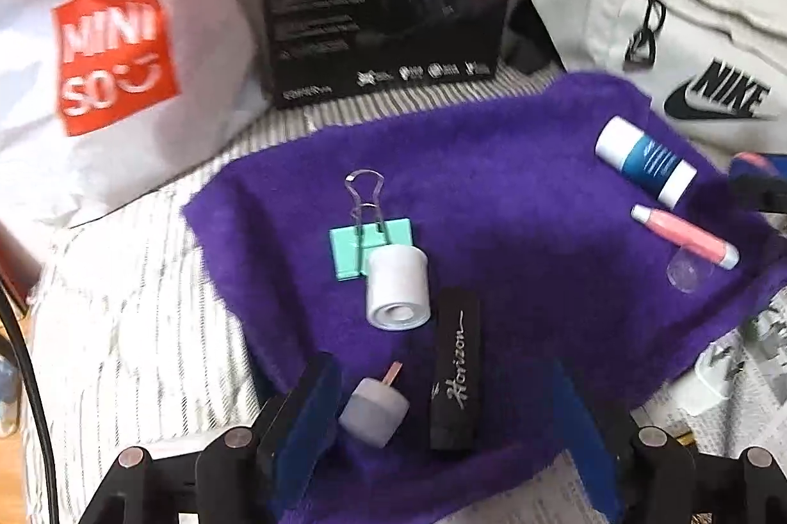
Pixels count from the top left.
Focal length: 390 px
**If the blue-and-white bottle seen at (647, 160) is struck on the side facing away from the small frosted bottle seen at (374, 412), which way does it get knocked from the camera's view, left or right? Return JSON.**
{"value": "left"}

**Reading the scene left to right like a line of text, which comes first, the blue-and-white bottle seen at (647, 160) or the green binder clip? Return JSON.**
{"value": "the green binder clip"}

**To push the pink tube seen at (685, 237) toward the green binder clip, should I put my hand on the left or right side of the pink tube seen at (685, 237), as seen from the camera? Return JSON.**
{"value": "right"}

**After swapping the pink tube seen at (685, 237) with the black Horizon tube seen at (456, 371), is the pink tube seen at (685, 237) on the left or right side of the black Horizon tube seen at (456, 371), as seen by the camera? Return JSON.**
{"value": "left"}

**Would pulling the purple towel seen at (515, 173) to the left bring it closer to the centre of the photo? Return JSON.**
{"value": "yes"}

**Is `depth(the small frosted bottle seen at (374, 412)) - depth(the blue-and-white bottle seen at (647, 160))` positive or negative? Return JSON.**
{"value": "negative"}

